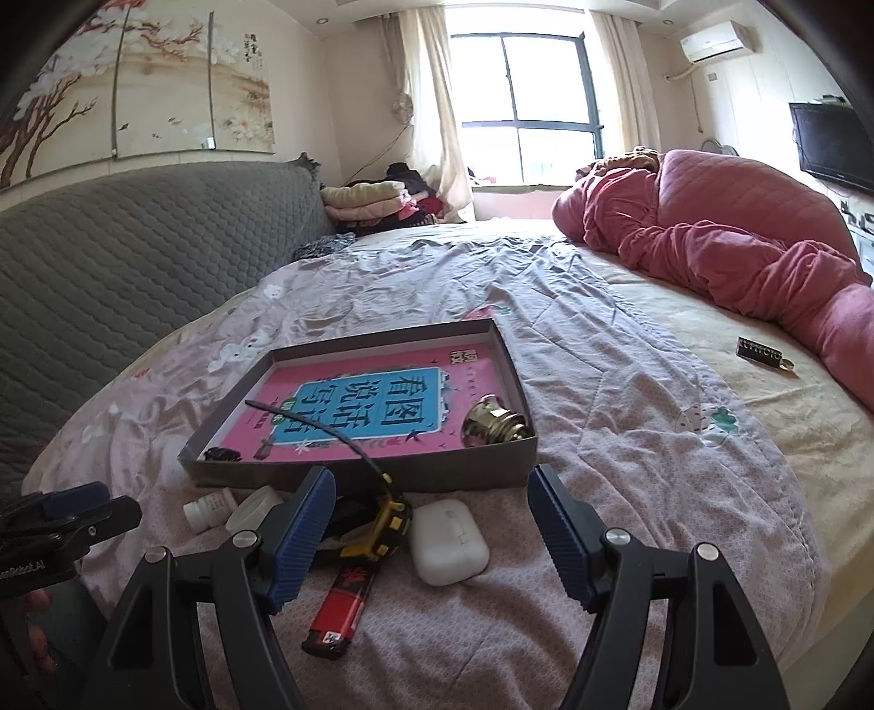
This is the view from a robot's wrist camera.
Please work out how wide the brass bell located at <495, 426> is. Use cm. 4cm.
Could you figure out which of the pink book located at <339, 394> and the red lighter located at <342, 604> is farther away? The pink book.
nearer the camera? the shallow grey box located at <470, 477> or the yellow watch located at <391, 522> The yellow watch.
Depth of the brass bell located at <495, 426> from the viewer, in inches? 9in.
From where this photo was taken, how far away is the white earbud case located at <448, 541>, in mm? 181mm.
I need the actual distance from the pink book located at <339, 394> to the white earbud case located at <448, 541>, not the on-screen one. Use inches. 9in.
